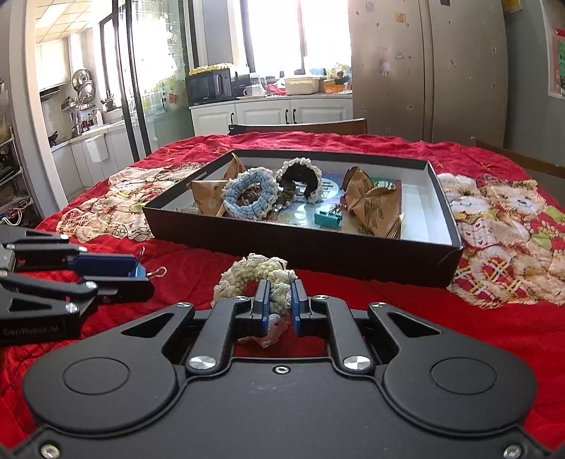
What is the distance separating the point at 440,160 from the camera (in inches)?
16.60

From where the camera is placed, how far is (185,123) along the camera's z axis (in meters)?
2.132

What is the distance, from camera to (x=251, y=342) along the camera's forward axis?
156 millimetres

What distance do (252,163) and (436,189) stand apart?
0.288 m

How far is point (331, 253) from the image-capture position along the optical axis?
20.3 centimetres

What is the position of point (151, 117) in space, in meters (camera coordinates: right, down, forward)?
(-1.026, -0.834, 1.784)

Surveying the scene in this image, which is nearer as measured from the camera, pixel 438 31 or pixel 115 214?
pixel 115 214

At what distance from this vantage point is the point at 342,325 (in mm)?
76

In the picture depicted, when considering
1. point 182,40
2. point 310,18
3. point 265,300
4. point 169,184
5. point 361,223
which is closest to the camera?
point 265,300

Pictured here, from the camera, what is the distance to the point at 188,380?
0.049m

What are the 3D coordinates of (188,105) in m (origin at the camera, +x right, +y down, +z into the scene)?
(-0.830, -1.046, 2.086)

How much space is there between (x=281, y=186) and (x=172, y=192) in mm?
140

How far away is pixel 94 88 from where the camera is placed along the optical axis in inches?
107.17

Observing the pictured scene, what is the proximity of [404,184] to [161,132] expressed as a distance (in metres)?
2.081

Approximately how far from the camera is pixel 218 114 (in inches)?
76.28

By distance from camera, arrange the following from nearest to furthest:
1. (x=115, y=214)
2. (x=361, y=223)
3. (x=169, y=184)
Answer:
(x=361, y=223)
(x=115, y=214)
(x=169, y=184)

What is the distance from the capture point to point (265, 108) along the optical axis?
5.886 feet

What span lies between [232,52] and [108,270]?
94.99 inches

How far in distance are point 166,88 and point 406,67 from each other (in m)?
1.816

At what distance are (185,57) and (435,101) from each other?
206.7 centimetres

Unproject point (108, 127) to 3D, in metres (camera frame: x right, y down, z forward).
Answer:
(-1.809, -0.990, 2.195)

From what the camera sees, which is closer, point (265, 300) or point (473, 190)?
point (265, 300)

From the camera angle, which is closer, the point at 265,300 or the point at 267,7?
the point at 265,300
